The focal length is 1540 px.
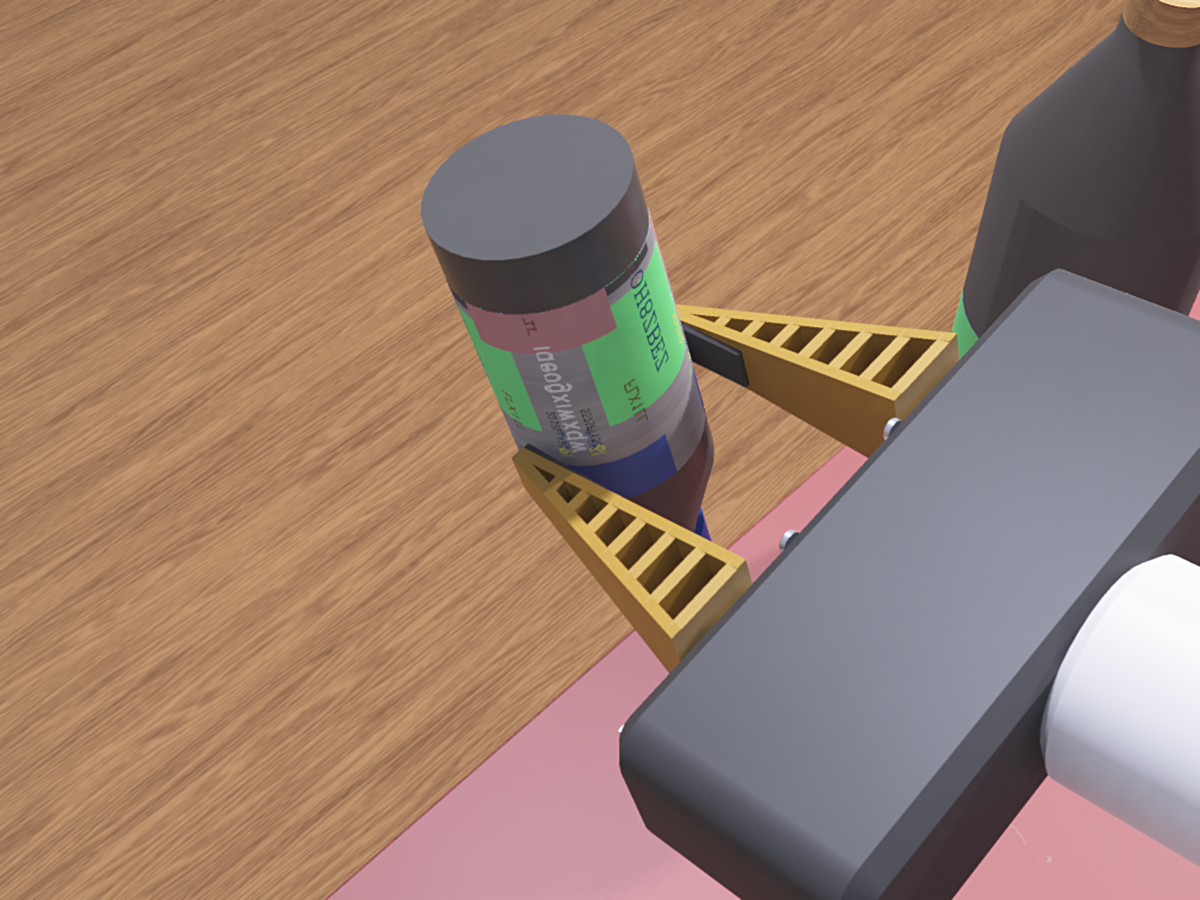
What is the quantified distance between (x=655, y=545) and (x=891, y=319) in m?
1.614

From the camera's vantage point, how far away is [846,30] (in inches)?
88.39

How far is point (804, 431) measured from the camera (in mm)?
1770

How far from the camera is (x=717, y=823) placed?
26.6 centimetres

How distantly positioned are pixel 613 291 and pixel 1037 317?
8.8 centimetres

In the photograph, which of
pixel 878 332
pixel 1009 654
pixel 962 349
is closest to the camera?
pixel 1009 654

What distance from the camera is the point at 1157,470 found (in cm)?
28.8

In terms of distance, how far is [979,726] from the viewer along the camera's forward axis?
0.263 m

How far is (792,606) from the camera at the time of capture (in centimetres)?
28.7

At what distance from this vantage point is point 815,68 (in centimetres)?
218.9

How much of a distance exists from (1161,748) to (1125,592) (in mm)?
27

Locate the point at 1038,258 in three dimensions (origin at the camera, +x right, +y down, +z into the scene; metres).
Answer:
(0.162, -0.071, 0.572)

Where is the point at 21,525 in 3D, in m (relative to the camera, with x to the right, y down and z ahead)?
(-0.632, 0.082, 1.687)

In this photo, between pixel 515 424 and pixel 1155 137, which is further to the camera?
pixel 1155 137

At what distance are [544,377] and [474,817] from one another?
37.9cm

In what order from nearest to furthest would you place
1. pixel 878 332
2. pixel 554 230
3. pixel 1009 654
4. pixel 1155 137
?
pixel 1009 654
pixel 554 230
pixel 878 332
pixel 1155 137

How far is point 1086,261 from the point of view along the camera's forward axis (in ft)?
1.836

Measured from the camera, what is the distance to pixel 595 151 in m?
0.318

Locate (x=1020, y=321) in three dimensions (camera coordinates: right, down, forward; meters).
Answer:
(0.087, -0.027, 0.320)

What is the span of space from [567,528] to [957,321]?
358 mm

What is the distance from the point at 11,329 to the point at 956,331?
1.499 meters

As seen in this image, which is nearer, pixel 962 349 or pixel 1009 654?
pixel 1009 654
